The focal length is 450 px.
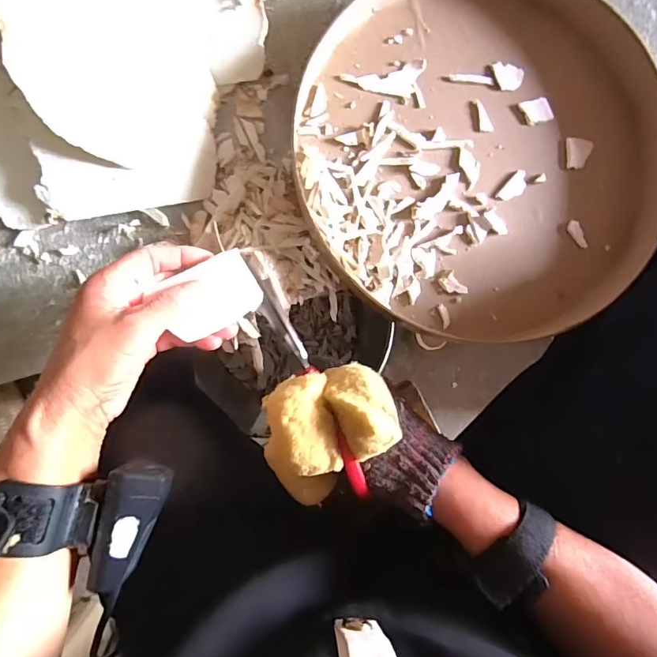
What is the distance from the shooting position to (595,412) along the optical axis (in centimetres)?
38.9

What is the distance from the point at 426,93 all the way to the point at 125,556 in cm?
40.2

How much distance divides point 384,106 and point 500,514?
319 millimetres

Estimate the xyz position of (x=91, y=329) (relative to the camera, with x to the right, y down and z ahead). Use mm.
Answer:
(-138, 0, 265)

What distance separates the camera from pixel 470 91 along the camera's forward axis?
0.381 metres

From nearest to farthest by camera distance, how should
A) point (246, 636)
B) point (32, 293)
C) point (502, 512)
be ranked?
point (246, 636), point (502, 512), point (32, 293)

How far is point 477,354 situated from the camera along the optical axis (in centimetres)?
92.3

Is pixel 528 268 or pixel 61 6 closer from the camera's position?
pixel 61 6

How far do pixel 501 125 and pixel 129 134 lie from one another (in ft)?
0.992

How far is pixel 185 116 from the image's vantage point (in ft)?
1.143

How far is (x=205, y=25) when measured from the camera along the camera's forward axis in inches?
12.75

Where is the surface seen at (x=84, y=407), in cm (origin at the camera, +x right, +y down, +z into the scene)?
(-13.9, 4.4, 26.1)

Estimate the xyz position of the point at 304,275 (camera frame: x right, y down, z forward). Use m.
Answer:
(-0.020, -0.045, 0.377)

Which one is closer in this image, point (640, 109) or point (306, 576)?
point (306, 576)

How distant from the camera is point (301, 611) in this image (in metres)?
0.281

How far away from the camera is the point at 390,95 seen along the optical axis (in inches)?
14.69

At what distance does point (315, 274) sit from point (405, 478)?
0.559ft

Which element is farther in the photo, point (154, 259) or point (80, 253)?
point (80, 253)

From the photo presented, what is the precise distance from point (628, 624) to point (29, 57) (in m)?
0.499

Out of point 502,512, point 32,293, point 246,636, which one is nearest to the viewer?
point 246,636

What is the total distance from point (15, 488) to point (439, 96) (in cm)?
40.6

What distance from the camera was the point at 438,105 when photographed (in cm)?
37.9

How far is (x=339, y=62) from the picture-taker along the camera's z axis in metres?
0.369
